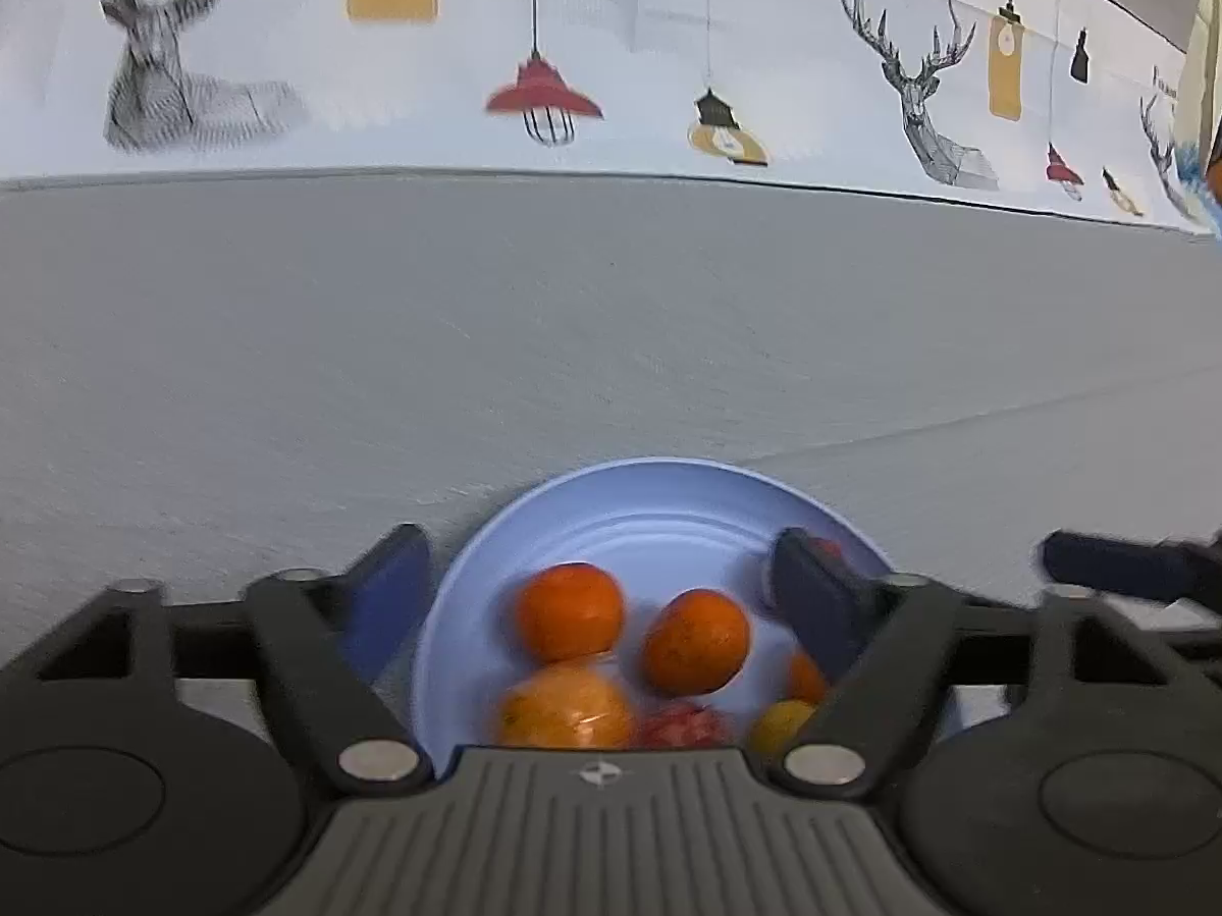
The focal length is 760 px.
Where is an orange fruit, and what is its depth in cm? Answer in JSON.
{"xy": [569, 611], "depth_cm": 23.1}
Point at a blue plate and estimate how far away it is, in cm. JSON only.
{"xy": [666, 524], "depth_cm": 28.7}
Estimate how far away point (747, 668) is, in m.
0.259
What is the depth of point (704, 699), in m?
0.246
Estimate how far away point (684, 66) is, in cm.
52.7
